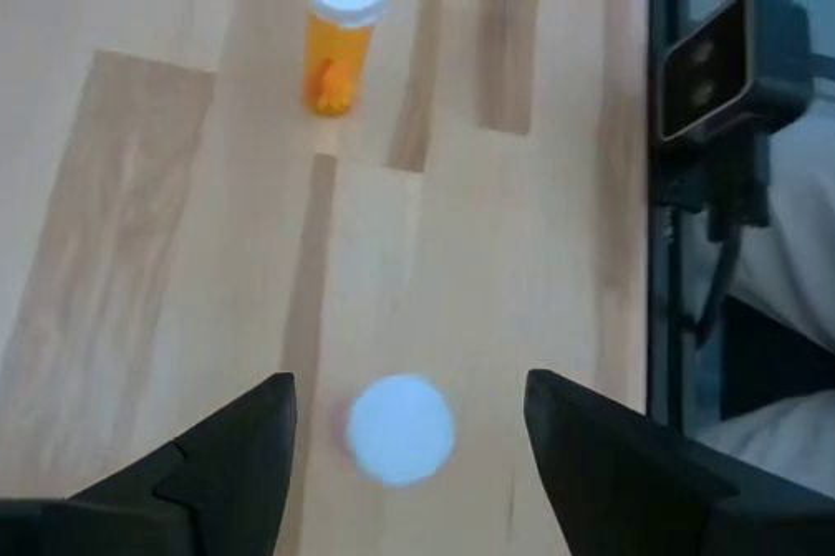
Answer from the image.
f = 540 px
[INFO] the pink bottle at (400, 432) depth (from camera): 130 millimeters
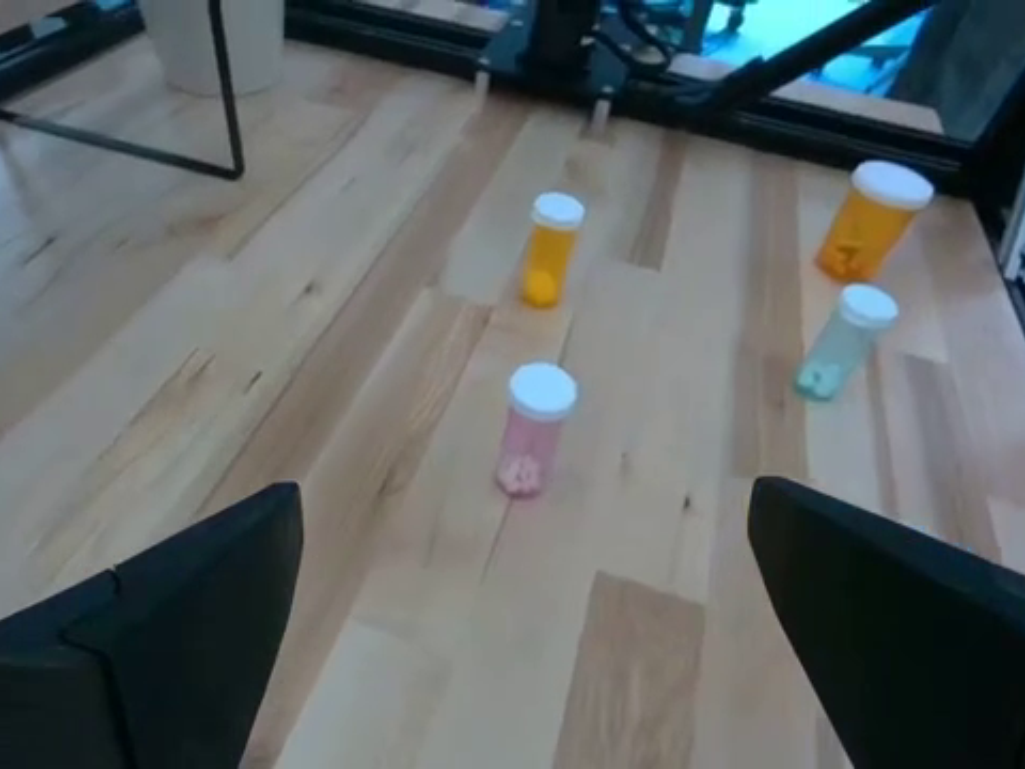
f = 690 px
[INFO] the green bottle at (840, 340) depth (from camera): 347 millimeters
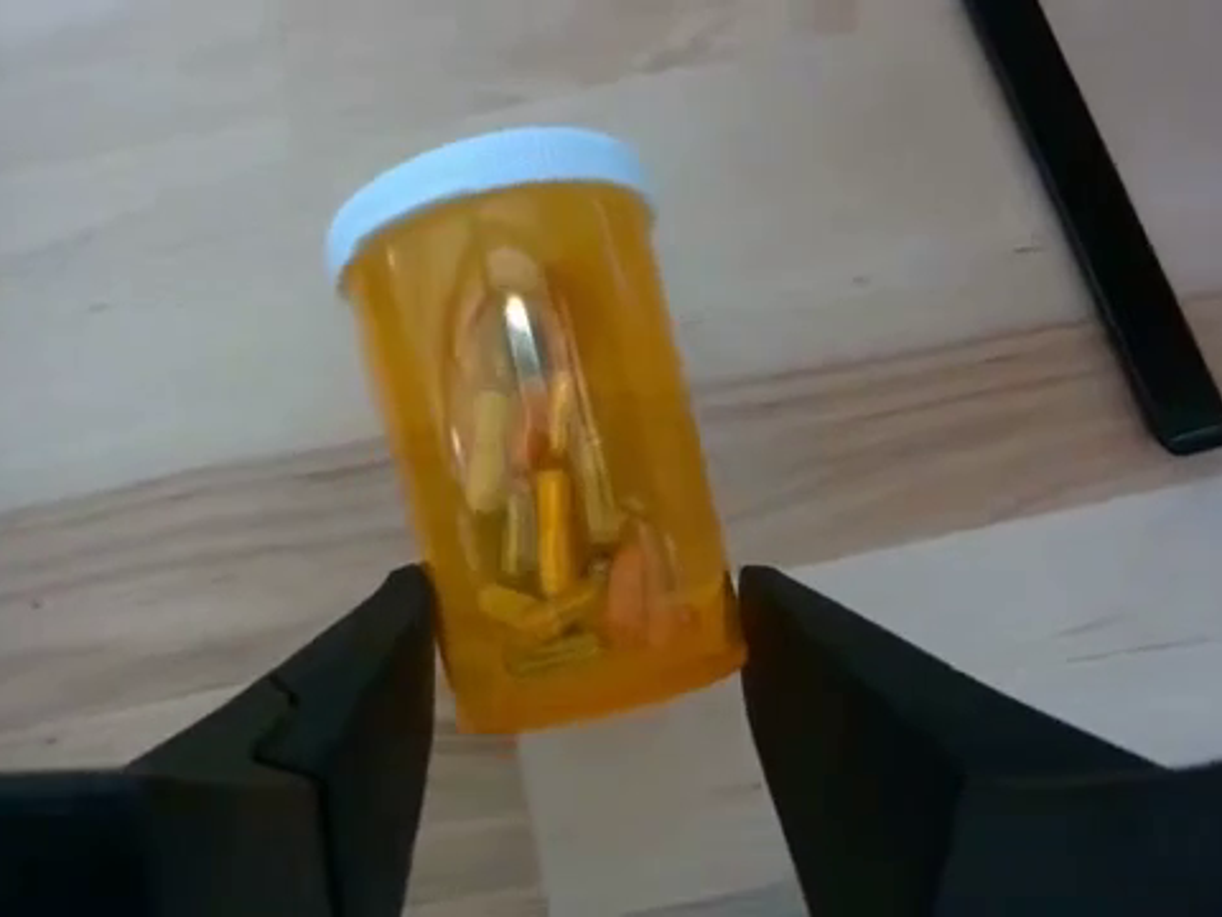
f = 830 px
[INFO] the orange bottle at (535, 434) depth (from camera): 97 millimeters
